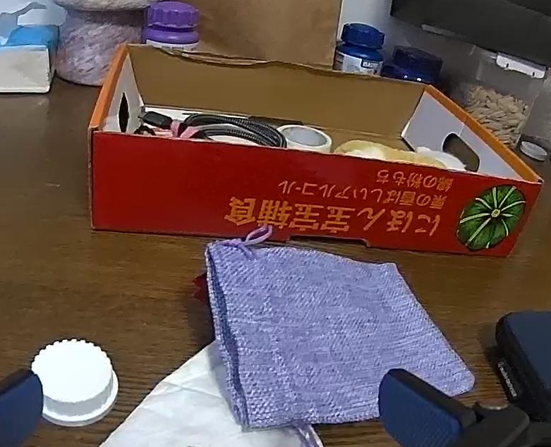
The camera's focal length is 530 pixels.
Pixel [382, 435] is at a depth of 23.4 centimetres.
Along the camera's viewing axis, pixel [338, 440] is 22.8 centimetres out.
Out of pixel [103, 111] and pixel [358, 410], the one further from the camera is pixel [103, 111].
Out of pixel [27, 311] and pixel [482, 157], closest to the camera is pixel [27, 311].
